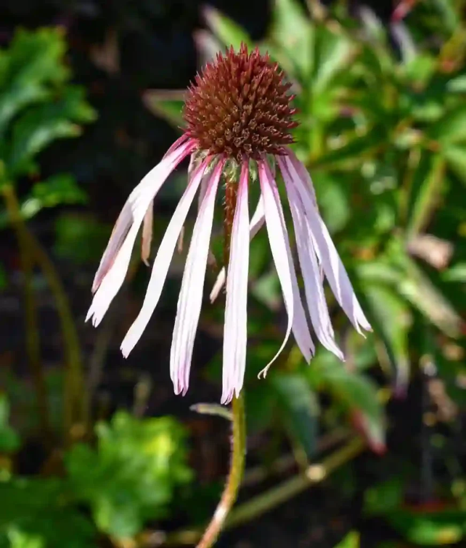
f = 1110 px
Query: I'd like to know the width of the spiky seed cone near (x=240, y=107). Say it as you would aloud.
Result: three centimetres
Query: how long the coneflower near (x=231, y=160) is? Say it as you would aloud.
Result: nine centimetres
Query: How much length does the drooping petal near (x=237, y=295) have? Say it as you would aloud.
Result: six centimetres
